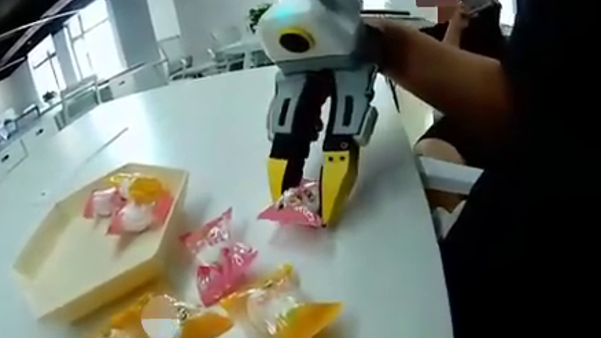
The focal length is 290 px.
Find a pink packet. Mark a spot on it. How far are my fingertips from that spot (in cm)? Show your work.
Where the fingertips would meet: pixel (285, 319), depth ~ 12.4 cm
Pink packet: pixel (298, 208), depth ~ 21.2 cm
Forward = object depth - fingertip depth = 21.2 - 12.4 = 8.8 cm
Right of the fingertips ~ 0.8 cm
Down from the fingertips ~ -5.0 cm
Straight-line distance = sqrt(forward**2 + right**2 + down**2) = sqrt(8.8**2 + 0.8**2 + (-5.0)**2) = 10.2 cm
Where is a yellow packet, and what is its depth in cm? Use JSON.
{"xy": [273, 313], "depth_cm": 14.5}
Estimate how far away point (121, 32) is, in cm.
315.1
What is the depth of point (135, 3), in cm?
287.7
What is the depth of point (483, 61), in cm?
21.6
